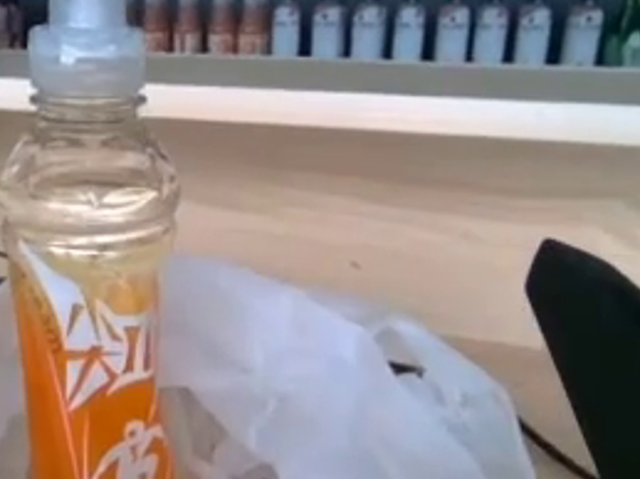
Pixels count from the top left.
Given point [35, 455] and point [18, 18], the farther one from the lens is point [18, 18].
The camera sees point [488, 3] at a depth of 175 cm.
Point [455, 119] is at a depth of 43 cm.
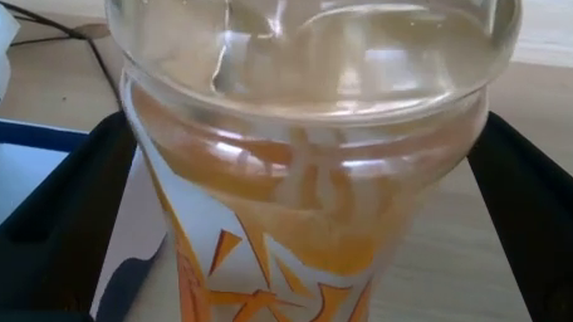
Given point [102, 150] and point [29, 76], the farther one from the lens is point [29, 76].
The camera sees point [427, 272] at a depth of 24 cm.
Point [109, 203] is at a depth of 10 cm.
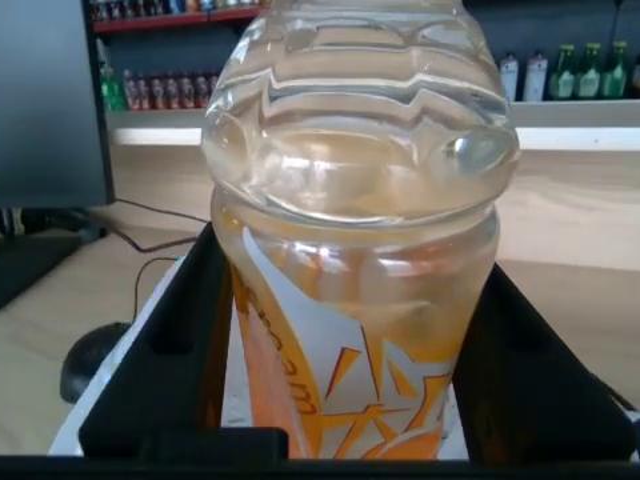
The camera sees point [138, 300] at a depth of 49 cm.
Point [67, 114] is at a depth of 45 cm.
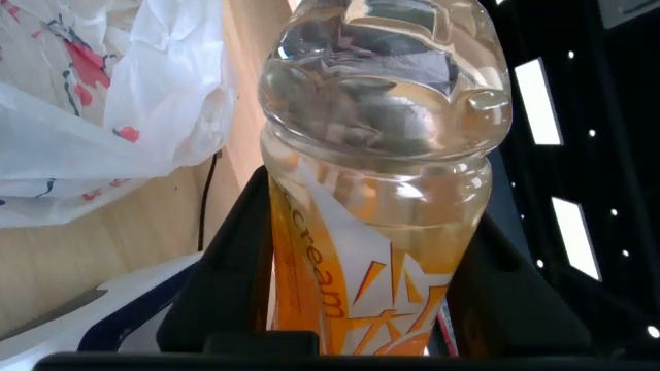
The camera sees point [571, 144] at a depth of 290 cm.
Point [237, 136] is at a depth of 50 cm.
